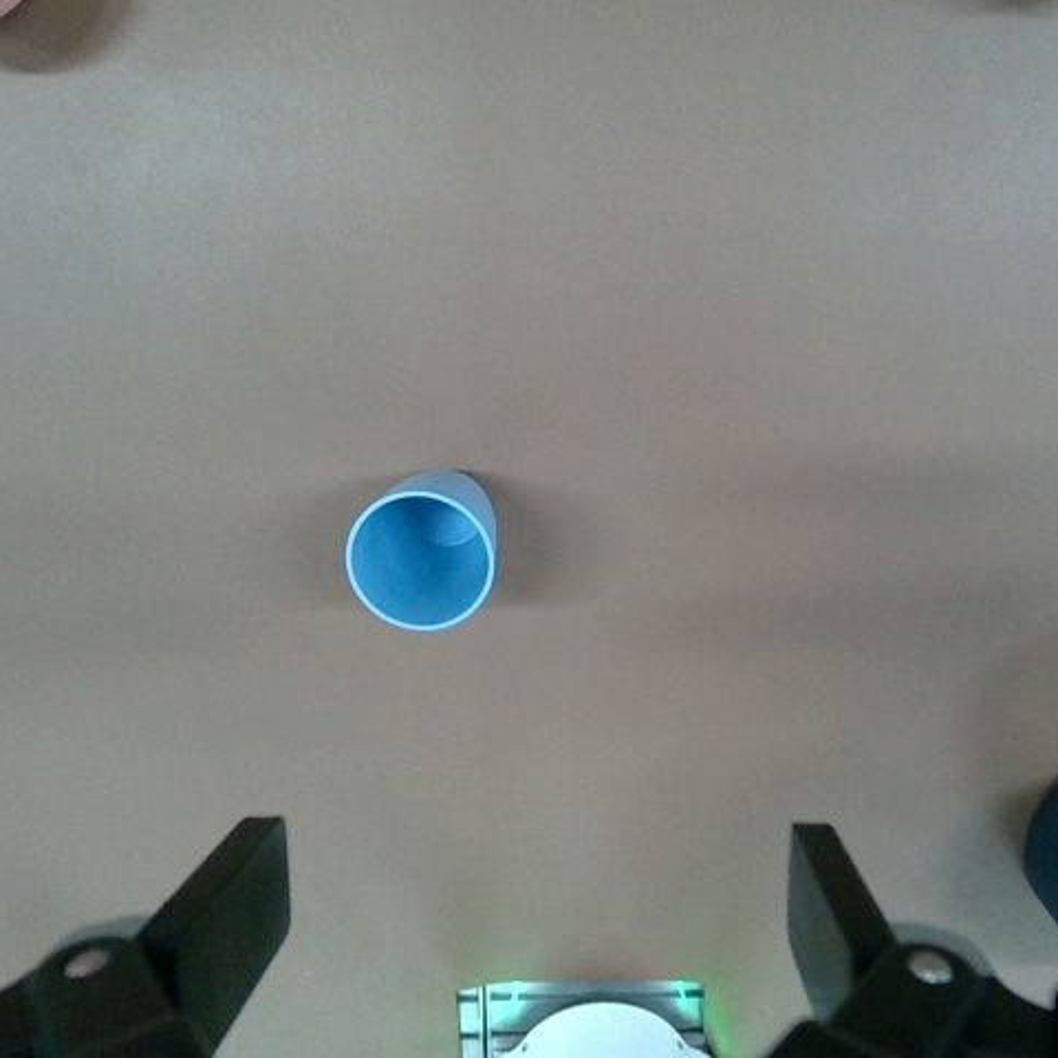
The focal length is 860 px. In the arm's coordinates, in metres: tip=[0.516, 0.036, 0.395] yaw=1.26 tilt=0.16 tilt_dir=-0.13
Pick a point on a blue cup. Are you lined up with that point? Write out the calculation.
Blue cup: at (424, 549)
Spot straight below the gripper: (560, 459)
Error right in the picture ~ -0.088 m
Error up in the picture ~ -0.053 m
Picture right, in the arm's axes = (cos(yaw), sin(yaw)) = (cos(1.26), sin(1.26)) = (0.306, 0.952)
Picture up, in the arm's axes = (-sin(yaw), cos(yaw)) = (-0.952, 0.306)
Move = error right * picture right + error up * picture up = -0.088 * (0.306, 0.952) + (-0.053) * (-0.952, 0.306) = (0.024, -0.100) m
New position = tip + move = (0.516, 0.036) + (0.024, -0.100) = (0.540, -0.064) m
Length of the move = sqrt(0.024**2 + (-0.100)**2) = 0.103 m
Lined up (within 0.02 m)? 0.103 >= 0.02, so no
